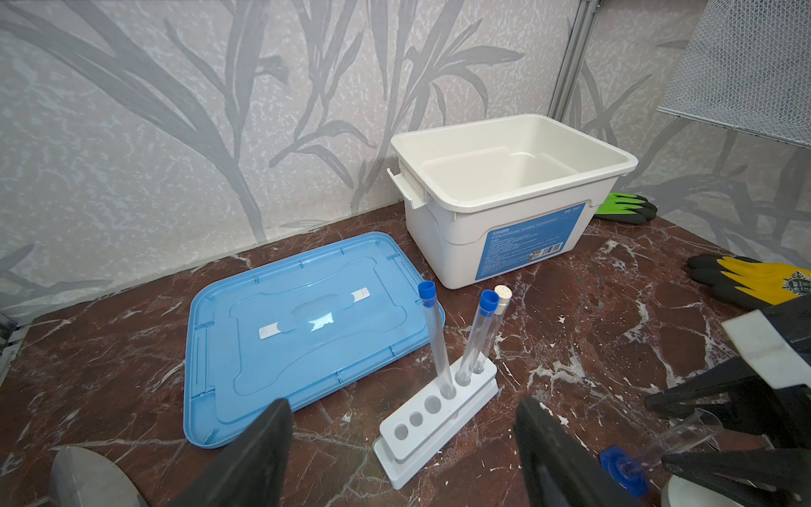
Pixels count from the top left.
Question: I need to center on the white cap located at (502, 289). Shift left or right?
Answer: right

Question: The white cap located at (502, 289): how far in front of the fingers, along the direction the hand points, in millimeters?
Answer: 152

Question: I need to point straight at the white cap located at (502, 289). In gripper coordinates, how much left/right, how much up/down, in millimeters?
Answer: right: 91, then down: 55

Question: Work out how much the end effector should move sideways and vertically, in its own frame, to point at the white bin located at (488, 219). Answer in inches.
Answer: right: 4.5, then down: 1.7

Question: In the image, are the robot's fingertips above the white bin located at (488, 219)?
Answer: no

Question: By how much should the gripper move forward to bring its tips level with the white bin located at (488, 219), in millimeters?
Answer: 290

